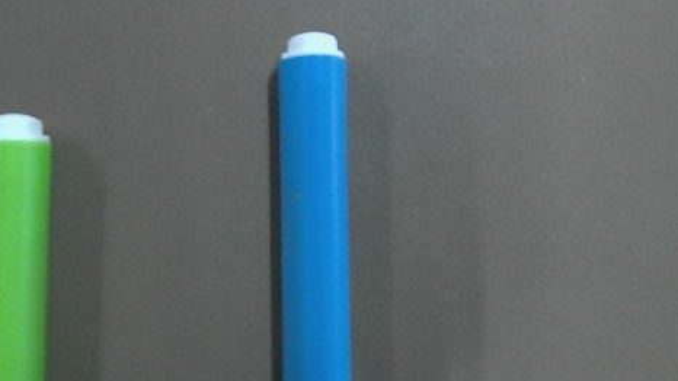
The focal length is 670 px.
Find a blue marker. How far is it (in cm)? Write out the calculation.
Position in the image: (312, 74)
Edges: (281, 254), (348, 253)
Size in pixels = √((348 − 281)² + (254 − 253)²) = 67 px
Physical size ≈ 1.5 cm
Distance from the camera = focal length × physical size ÷ size in pixels = 670 × 1.5 ÷ 67 = 15.0 cm
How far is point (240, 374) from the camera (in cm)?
15.9
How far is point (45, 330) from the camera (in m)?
0.154
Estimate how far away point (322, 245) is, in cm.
15.0
